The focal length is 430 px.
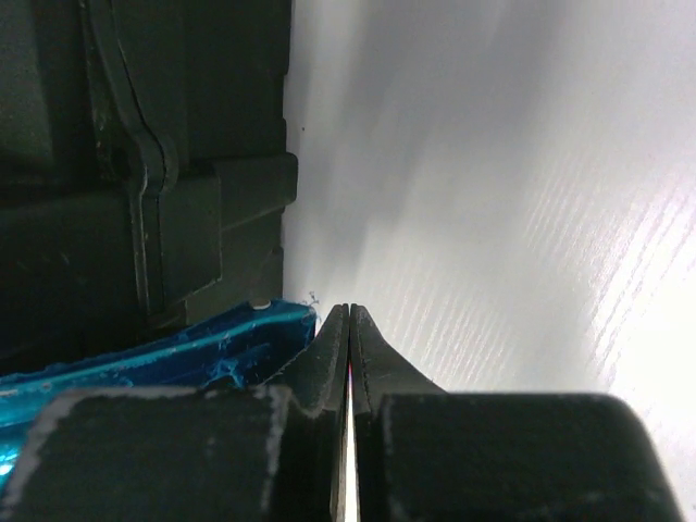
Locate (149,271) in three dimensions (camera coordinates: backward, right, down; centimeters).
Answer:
(-9.3, -4.5, 0.2)

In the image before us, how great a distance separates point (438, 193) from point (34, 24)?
0.430ft

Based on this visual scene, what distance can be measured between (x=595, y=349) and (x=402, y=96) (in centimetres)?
12.0

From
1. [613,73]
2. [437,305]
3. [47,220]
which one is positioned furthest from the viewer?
[437,305]

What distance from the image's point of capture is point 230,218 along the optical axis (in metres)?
0.15

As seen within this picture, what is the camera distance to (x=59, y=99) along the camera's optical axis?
0.08 m

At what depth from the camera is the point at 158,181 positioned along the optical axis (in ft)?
0.29

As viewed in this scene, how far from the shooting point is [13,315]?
0.247 ft

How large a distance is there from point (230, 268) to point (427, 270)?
0.266 feet

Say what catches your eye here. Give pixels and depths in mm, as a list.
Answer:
- blue latch (164, 352): 95 mm

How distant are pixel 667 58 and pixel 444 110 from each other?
69 mm

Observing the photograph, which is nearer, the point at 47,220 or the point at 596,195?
the point at 47,220

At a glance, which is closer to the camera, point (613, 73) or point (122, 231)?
point (122, 231)

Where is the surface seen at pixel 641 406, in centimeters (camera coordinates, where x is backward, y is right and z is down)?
(-15.5, 10.6, 5.3)

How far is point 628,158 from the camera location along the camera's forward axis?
137 mm

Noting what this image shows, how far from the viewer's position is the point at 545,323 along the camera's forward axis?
16.3cm

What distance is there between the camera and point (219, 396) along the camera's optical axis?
0.114 feet

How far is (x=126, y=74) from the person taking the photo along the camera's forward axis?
0.08 m
